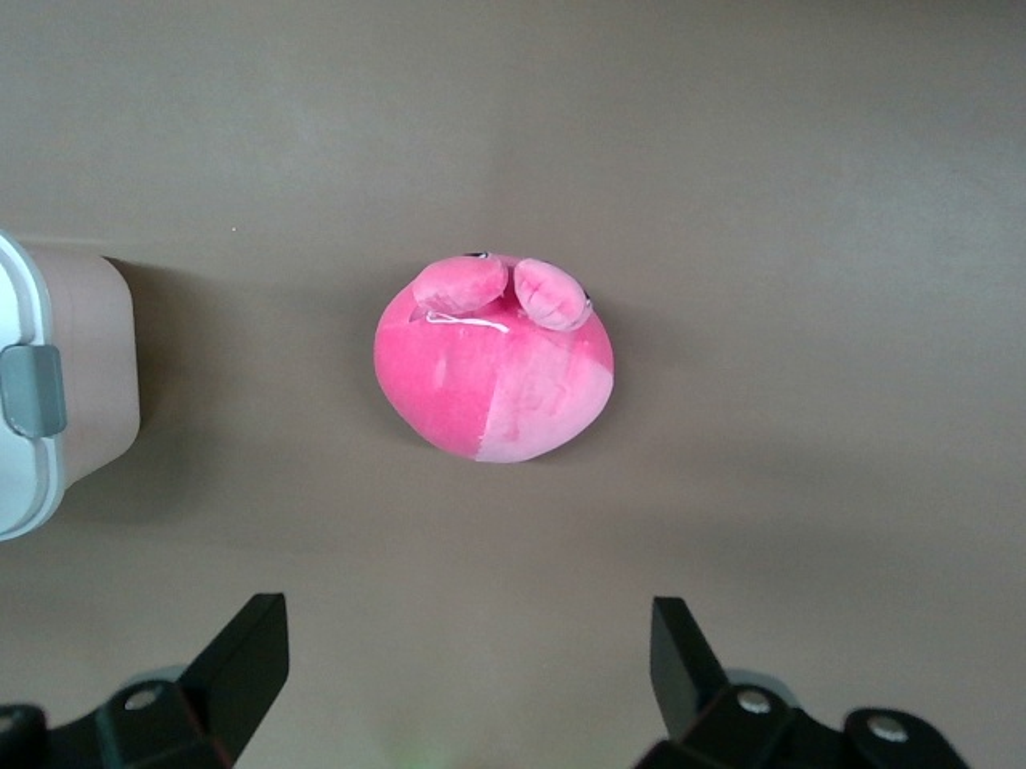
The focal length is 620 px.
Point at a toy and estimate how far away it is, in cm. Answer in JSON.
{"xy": [492, 351], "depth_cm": 42.4}
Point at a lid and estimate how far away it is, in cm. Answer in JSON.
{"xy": [34, 420], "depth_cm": 43.6}
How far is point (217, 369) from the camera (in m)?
0.575
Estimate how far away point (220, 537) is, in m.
0.607
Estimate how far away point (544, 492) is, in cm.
58.2
